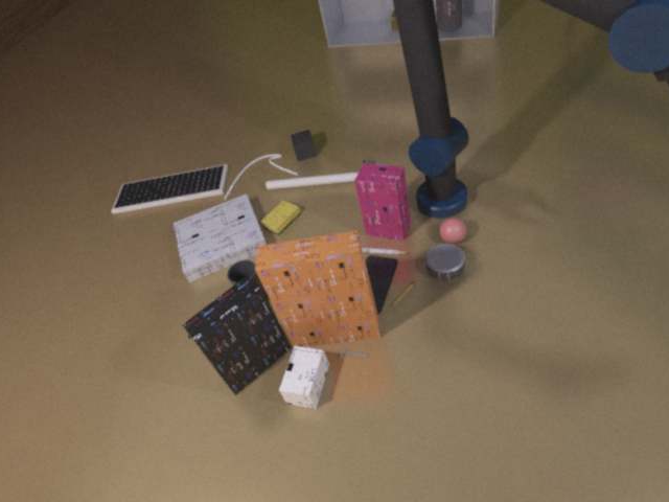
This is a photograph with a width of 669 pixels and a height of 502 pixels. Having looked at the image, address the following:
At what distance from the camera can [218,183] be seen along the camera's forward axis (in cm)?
147.8

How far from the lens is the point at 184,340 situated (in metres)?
1.129

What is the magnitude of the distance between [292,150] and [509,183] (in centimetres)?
65.4

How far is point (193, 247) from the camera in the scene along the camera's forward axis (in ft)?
4.173

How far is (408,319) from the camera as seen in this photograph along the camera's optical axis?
1.050 m

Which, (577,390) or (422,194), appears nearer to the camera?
(577,390)

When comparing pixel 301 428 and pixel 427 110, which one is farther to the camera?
pixel 427 110

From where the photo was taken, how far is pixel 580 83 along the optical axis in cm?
148.0

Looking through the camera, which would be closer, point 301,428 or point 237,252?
point 301,428

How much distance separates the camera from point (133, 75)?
217.4 centimetres

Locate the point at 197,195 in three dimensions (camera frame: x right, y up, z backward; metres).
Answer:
(-0.409, 0.166, -1.468)

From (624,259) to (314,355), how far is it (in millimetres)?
667

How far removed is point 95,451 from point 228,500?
0.315 metres

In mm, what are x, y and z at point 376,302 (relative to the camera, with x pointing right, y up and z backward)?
(91, -112, -1084)

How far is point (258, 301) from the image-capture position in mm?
918

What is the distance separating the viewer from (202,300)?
1200mm

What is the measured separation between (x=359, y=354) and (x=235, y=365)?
24.7 cm
